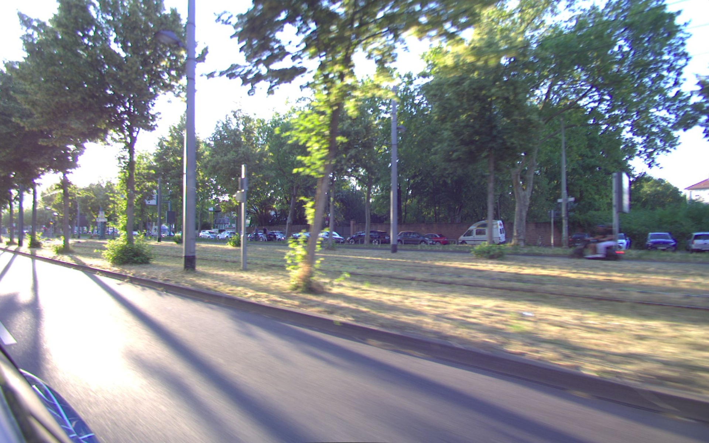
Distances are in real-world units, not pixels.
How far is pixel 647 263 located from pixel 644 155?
20450mm

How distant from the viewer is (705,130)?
11658 mm

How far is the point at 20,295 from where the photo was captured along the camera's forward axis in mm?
8279

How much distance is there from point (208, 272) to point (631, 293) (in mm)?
10834

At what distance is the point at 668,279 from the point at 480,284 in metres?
4.79

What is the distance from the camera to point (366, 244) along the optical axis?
3596 cm

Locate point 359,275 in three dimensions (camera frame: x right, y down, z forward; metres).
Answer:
(0.30, 1.54, 10.49)

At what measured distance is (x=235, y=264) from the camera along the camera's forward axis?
1463 cm

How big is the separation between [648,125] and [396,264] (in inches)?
928

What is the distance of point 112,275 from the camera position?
1108 centimetres

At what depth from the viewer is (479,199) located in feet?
160

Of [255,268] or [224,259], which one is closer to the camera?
[255,268]

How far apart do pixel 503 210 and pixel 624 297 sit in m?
45.1

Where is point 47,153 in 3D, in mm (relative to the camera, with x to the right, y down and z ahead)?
(-14987, -3232, 18319)

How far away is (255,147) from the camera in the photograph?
2849cm

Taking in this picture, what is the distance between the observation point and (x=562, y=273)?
10551 mm

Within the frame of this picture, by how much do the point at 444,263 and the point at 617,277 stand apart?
5663mm

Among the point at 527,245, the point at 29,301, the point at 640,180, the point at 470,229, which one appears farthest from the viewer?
the point at 640,180

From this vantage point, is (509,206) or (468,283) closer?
(468,283)

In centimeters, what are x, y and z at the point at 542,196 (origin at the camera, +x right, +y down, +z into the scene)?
(2537, -301, 4828)

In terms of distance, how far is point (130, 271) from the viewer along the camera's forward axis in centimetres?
1138

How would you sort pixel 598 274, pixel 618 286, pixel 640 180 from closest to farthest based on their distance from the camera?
pixel 618 286 → pixel 598 274 → pixel 640 180

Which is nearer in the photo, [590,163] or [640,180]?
[590,163]
